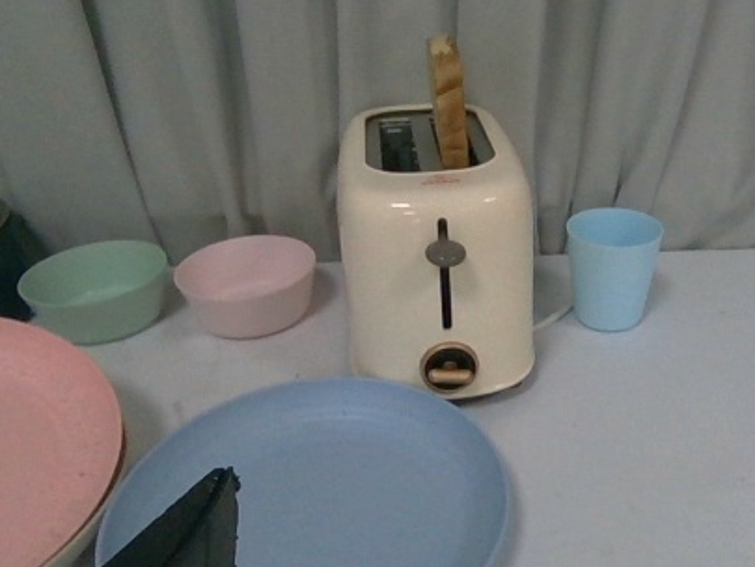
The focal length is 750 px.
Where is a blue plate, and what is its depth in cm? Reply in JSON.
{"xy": [371, 497], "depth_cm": 45.5}
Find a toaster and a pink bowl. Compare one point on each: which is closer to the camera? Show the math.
Toaster: at (435, 235), depth: about 46.5 cm
Pink bowl: at (273, 295), depth: about 60.6 cm
Compare the depths: 46.5 < 60.6
Closer to the camera: toaster
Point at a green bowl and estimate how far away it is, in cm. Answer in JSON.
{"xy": [110, 304], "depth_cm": 60.2}
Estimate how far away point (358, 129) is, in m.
0.571
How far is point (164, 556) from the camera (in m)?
0.080
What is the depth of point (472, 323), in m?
0.498
